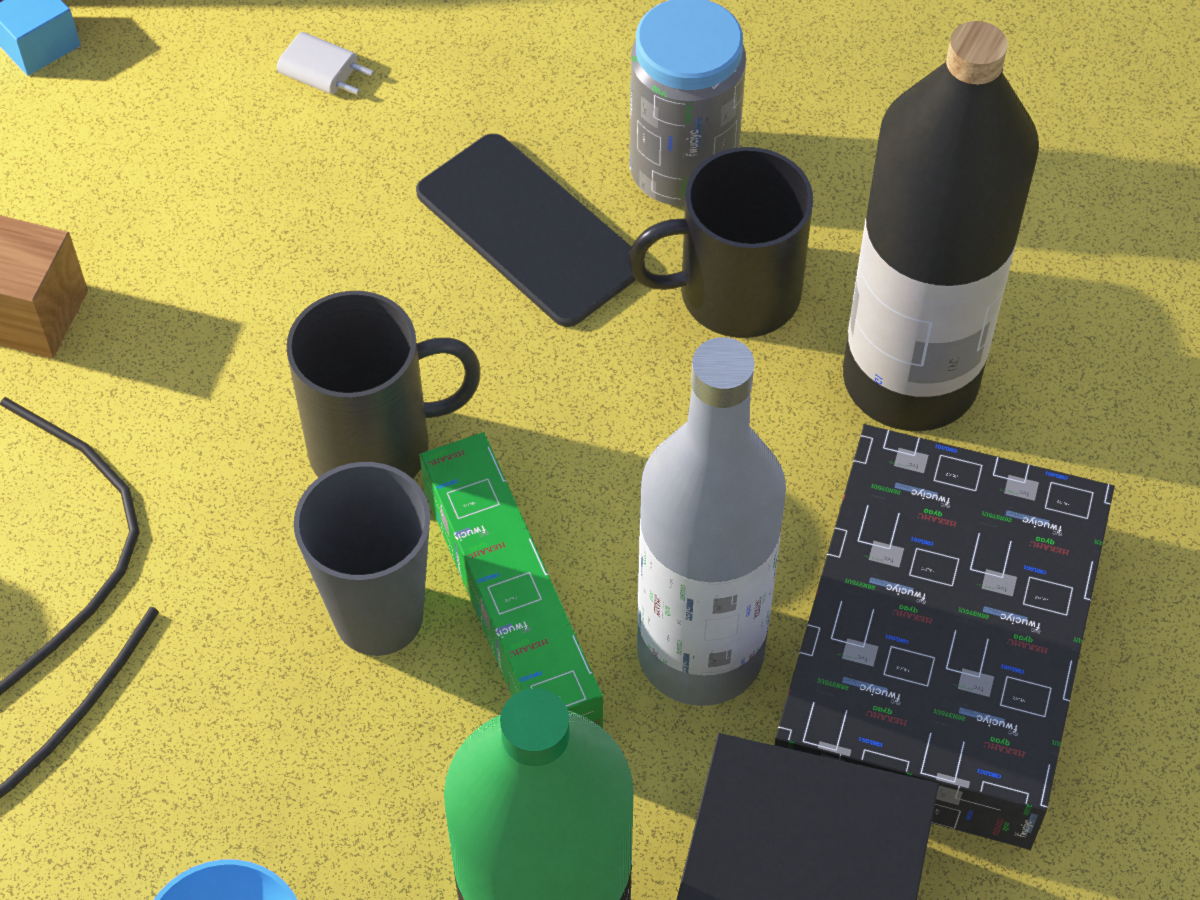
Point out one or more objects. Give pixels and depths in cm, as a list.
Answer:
- bottle (939, 237): 128.1 cm

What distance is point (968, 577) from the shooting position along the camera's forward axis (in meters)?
1.329

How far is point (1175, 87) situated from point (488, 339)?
51.6cm

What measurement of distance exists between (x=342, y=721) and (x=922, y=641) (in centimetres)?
33.8

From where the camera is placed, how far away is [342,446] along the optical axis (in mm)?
1375

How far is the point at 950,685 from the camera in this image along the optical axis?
1.292m

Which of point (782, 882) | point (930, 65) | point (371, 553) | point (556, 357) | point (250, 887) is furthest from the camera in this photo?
point (930, 65)

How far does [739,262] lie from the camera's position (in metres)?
1.419

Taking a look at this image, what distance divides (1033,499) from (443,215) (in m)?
0.440

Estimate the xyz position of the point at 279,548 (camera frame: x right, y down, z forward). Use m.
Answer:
(-0.195, 0.060, 1.405)

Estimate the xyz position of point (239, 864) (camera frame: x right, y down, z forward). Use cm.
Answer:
(-19.9, 22.9, 127.2)

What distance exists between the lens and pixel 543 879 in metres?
1.045

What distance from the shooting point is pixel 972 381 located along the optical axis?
1425 millimetres

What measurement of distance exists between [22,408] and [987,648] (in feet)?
2.023

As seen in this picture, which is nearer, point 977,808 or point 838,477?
point 977,808

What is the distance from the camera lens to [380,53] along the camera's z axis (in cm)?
161.6

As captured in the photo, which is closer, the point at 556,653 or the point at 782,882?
the point at 782,882

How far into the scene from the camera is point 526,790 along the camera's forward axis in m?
1.020
